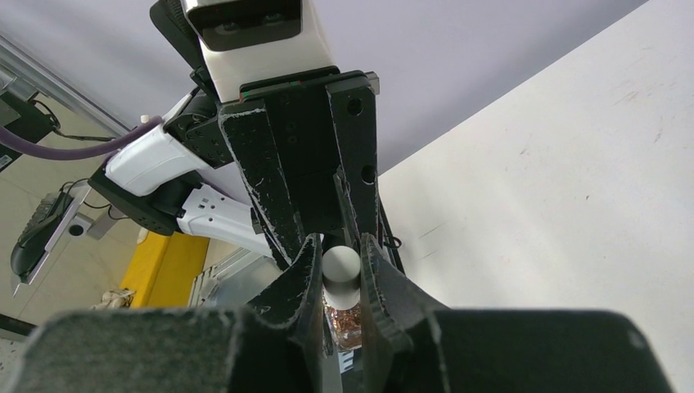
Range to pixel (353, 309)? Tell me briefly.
Estimated at 0.15 metres.

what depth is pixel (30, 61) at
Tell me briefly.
Maybe 0.56 metres.

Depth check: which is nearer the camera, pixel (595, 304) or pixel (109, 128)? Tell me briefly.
pixel (595, 304)

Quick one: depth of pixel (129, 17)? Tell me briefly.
It's about 0.54 metres away.

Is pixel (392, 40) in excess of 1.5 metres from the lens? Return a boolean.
False

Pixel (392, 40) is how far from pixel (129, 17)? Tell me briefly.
Close to 0.43 metres.

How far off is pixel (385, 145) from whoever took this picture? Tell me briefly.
Estimated at 0.76 metres.

